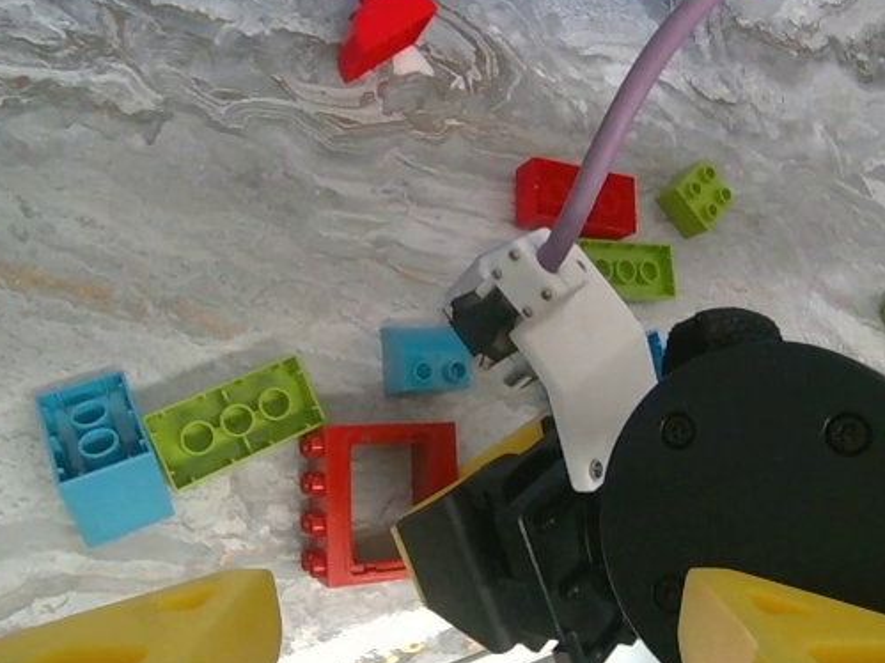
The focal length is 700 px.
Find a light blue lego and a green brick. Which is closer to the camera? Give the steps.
Light blue lego: at (109, 472), depth ≈ 23.9 cm
Green brick: at (261, 410), depth ≈ 27.8 cm
Compare the depths: 23.9 < 27.8
Closer: light blue lego
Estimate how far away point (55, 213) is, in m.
0.276
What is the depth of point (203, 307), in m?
0.295
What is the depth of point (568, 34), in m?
0.399
